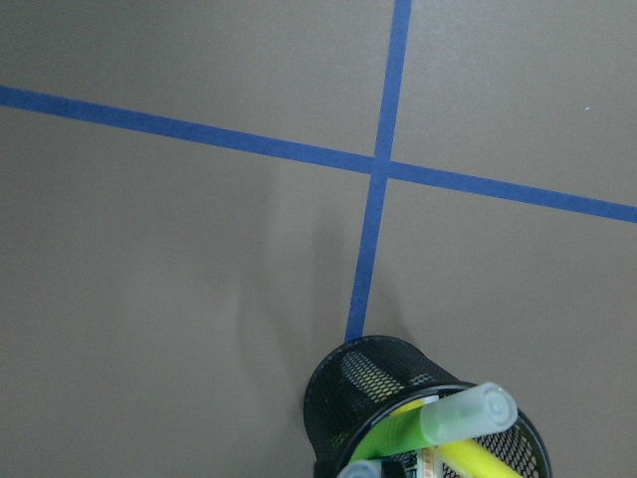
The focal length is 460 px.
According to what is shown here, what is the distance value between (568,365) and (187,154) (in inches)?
10.33

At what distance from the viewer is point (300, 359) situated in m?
0.261

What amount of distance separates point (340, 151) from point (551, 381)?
0.633ft

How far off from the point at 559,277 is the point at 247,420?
0.207 m

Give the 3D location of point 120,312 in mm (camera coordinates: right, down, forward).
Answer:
(-106, 40, 246)

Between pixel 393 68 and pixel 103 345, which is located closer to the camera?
pixel 103 345

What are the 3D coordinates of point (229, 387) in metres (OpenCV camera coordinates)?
(-0.050, 0.084, 0.256)

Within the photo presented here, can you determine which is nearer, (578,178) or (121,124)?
(121,124)

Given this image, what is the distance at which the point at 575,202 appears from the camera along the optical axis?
0.285 metres

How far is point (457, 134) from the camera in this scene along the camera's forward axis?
0.892 feet

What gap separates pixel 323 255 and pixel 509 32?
17.5 cm

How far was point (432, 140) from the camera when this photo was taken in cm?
27.0

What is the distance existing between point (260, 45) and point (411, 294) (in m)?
0.166

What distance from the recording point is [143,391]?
0.249 metres

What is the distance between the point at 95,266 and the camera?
0.801 ft

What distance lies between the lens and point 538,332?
28.3 cm

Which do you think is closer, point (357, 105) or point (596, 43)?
point (357, 105)

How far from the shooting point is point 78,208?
0.243 metres

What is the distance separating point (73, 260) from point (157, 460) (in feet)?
0.386

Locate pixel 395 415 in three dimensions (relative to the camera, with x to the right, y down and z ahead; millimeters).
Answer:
(33, 76, 197)

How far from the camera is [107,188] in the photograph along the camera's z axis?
245 mm
